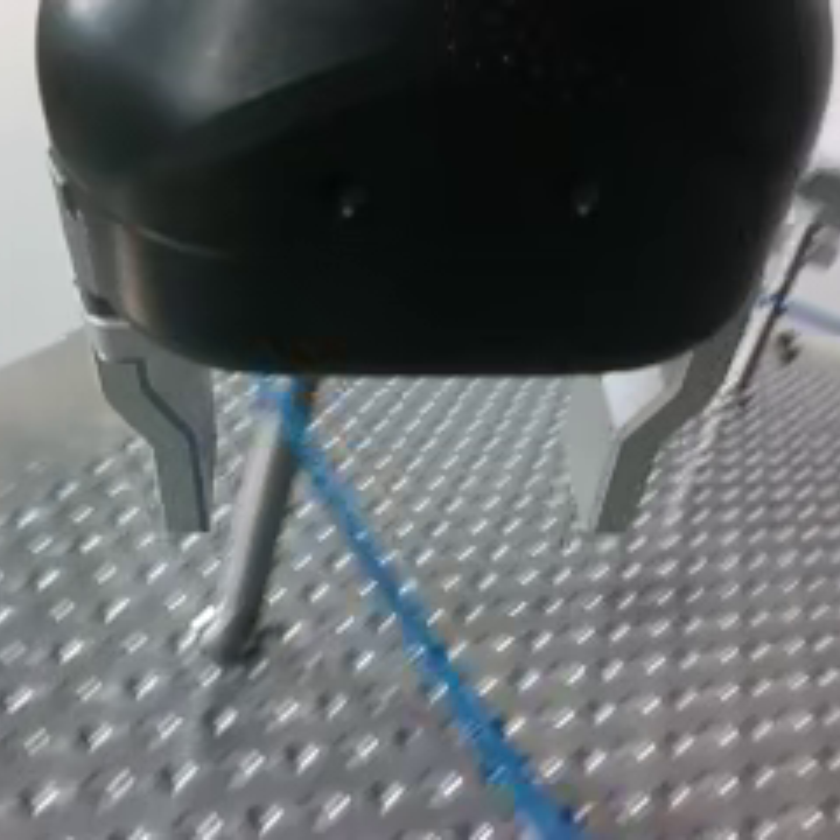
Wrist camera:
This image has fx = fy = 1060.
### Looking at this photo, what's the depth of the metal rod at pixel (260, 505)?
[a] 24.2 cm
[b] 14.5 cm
a

